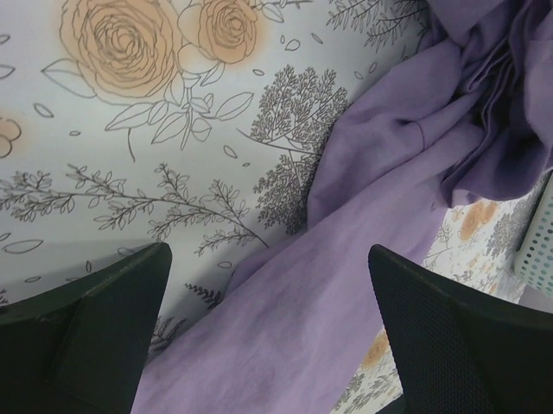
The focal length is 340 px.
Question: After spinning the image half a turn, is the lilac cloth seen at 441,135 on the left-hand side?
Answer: Yes

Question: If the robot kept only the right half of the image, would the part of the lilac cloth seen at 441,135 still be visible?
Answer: Yes

